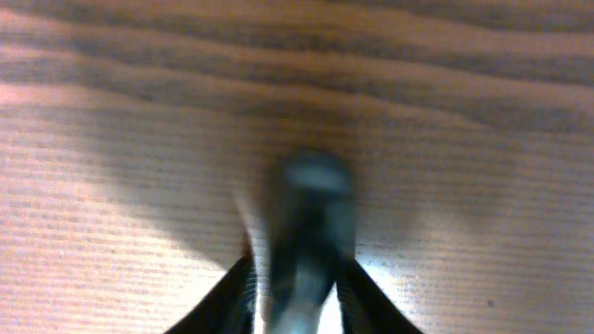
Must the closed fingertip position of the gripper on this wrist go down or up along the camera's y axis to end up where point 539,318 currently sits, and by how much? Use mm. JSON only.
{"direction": "down", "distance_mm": 21}

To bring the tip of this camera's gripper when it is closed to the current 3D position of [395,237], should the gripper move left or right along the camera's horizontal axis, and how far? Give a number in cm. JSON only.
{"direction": "right", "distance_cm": 3.1}

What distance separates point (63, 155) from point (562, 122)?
13.2 centimetres

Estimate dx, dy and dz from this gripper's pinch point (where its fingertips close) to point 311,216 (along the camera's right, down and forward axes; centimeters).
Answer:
(0.5, -1.9, -0.8)

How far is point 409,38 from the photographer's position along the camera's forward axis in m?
0.068

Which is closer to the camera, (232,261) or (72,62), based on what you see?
(72,62)

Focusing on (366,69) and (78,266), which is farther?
(78,266)

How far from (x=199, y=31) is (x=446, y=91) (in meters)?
0.060

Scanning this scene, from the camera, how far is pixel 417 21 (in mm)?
66

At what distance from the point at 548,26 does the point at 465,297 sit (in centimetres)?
8.5

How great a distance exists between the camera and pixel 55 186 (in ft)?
0.283

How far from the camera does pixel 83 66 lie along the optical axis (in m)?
0.071

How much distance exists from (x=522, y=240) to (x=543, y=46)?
0.057m

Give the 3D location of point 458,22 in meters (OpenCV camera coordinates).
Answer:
(0.035, -0.032, 0.066)

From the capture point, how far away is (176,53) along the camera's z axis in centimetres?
7.0

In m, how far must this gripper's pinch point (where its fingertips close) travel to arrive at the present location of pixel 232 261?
0.021

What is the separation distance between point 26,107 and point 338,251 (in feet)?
0.306

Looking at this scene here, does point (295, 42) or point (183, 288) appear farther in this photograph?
point (183, 288)

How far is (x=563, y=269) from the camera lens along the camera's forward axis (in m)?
0.097

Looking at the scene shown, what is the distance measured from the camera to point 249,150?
80 mm

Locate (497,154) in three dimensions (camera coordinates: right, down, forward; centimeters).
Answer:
(5.3, -0.3, 8.0)

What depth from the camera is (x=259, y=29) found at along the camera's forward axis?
0.067 metres

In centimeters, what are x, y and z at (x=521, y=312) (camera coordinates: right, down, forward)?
(7.9, 5.2, 10.6)

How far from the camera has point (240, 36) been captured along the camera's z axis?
0.068 m
